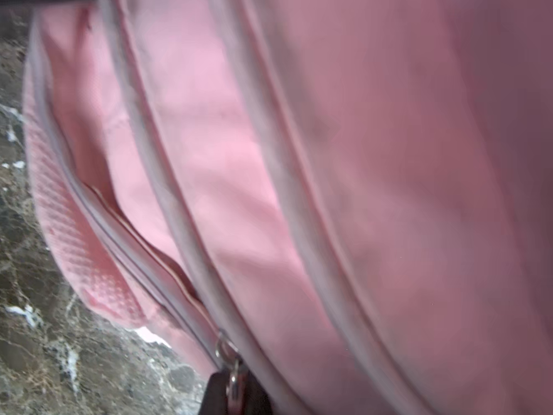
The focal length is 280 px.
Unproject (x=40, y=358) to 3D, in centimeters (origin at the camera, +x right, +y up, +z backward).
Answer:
(-16.6, -9.9, -16.6)

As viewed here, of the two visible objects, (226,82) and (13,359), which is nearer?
(226,82)

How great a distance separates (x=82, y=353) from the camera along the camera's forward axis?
0.539 ft

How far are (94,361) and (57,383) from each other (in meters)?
0.04

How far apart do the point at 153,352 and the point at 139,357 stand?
0.035 ft

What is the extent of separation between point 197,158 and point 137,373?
0.536ft

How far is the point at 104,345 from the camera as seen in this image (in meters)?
0.16

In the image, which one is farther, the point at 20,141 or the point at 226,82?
the point at 20,141

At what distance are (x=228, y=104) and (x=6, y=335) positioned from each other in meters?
0.24

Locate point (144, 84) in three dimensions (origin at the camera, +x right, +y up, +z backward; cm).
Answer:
(-3.1, 2.7, -6.4)

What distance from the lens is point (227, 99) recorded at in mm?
59

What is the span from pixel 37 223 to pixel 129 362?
0.11 metres

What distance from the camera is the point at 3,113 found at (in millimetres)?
173

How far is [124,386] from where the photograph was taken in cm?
16.2

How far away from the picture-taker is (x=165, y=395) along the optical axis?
16.1 centimetres

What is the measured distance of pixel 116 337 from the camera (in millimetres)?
163

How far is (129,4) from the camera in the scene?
0.199 ft

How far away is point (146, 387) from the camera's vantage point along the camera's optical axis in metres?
0.16

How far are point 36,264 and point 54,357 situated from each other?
62 mm

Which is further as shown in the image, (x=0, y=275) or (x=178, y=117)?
(x=0, y=275)

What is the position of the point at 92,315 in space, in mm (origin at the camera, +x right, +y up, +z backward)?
(-123, -67, -165)
